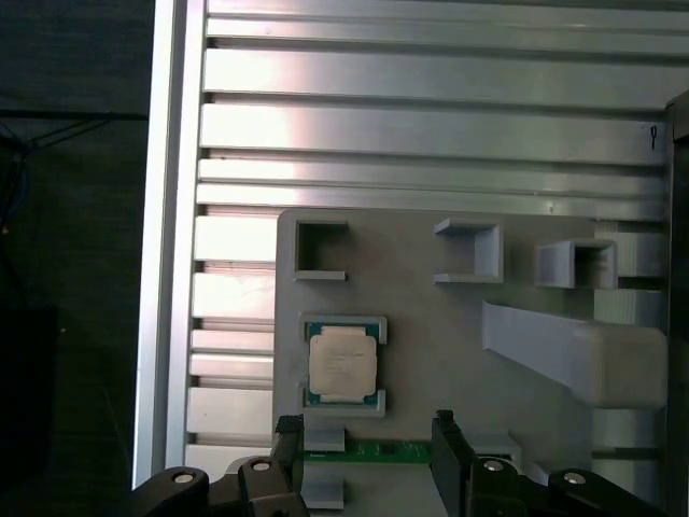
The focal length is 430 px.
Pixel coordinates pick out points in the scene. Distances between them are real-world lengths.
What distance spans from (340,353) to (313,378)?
0.023 m

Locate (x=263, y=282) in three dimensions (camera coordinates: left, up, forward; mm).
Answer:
(55, -14, 298)

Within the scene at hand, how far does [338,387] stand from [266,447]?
0.070m

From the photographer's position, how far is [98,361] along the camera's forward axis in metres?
1.139

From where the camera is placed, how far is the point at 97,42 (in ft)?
3.886

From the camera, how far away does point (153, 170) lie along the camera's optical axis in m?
0.299

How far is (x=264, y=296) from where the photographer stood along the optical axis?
0.298 metres

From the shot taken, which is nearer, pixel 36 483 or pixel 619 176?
pixel 619 176

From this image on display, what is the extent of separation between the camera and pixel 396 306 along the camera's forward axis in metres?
0.290

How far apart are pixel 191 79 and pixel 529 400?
1.064 feet

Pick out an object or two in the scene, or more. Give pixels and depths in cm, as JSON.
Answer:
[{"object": "cpu", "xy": [342, 365], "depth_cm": 27.4}, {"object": "thin green strip", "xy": [371, 456], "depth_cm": 26.7}]

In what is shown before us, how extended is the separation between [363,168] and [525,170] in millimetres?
115

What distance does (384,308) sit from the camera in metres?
0.290

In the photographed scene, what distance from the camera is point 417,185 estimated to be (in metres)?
0.300

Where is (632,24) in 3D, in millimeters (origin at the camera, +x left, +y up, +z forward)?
(-207, 170, 302)

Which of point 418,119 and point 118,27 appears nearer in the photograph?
point 418,119

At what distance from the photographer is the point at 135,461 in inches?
11.60

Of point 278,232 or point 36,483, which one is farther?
point 36,483
